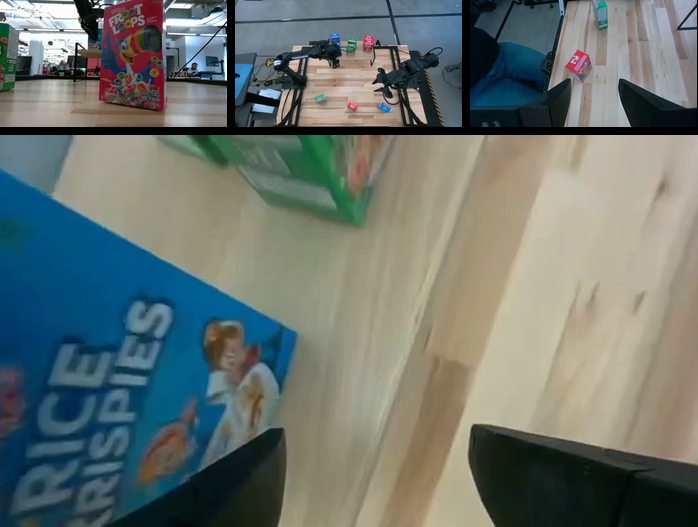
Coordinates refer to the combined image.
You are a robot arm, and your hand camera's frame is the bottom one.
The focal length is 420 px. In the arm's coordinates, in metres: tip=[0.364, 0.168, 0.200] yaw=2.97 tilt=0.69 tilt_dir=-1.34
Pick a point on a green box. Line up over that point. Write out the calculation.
Green box: pixel (306, 166)
Spot straight below the gripper: (442, 476)
Gap right in the picture ~ -0.016 m
Gap up in the picture ~ 0.083 m
Picture right, in the arm's axes = (cos(yaw), sin(yaw)) = (cos(2.97), sin(2.97)) = (-0.985, 0.171)
Picture up, in the arm's axes = (-sin(yaw), cos(yaw)) = (-0.171, -0.985)
Move = gap right * picture right + gap up * picture up = -0.016 * (-0.985, 0.171) + 0.083 * (-0.171, -0.985) = (0.002, -0.084) m
New position = tip + move = (0.364, 0.168) + (0.002, -0.084) = (0.366, 0.084) m
Length of the move = sqrt(0.002**2 + (-0.084)**2) = 0.084 m
Lined up before the move (within 0.02 m)? 0.084 >= 0.02, so no
